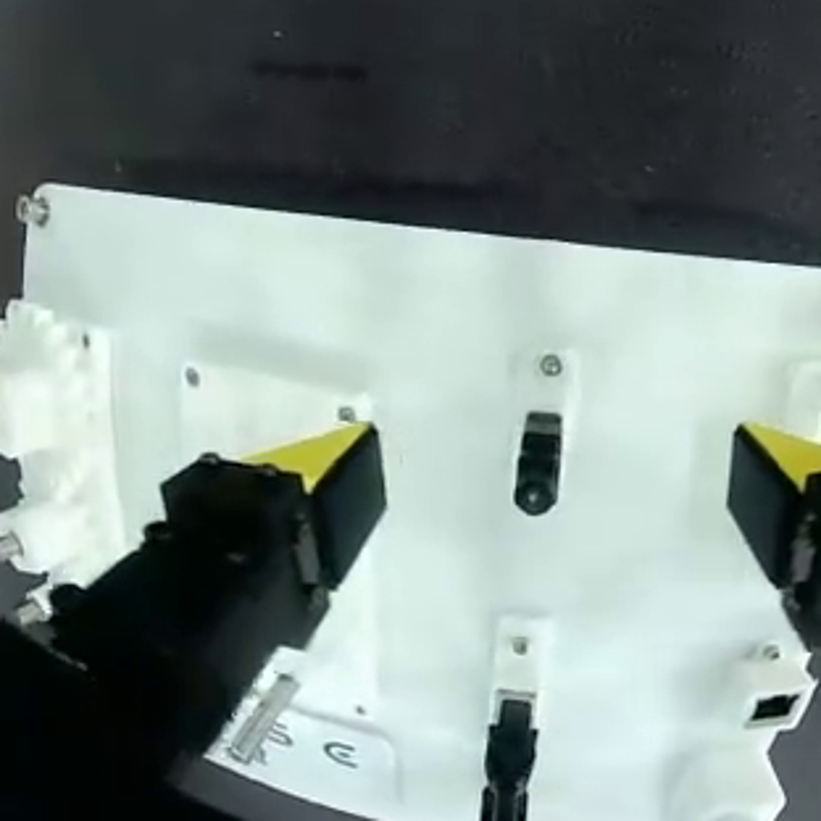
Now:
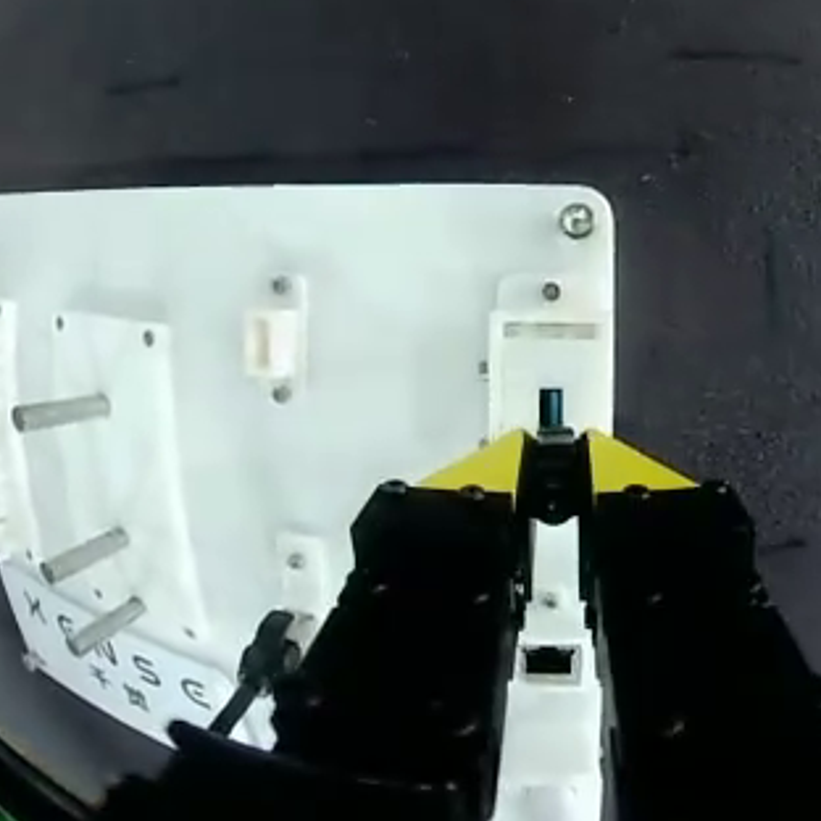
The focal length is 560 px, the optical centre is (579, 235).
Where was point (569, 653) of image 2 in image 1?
[793, 699]
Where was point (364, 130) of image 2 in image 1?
[638, 181]
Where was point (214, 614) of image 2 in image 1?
[389, 690]
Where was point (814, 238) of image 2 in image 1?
out of view
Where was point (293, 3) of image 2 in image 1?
[531, 4]
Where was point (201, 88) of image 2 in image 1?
[401, 93]
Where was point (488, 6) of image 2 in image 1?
[770, 55]
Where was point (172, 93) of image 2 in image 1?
[354, 93]
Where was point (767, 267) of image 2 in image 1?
out of view
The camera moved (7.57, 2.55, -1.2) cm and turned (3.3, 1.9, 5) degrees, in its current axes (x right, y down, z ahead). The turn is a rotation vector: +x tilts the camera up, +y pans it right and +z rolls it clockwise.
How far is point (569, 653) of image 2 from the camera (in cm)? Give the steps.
Same point in image 1: (793, 699)
Lens distortion: too large to triangulate
Depth ≈ 11.9 cm
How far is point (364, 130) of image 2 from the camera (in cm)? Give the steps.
Same point in image 1: (638, 181)
Lens distortion: too large to triangulate
Depth ≈ 16.0 cm
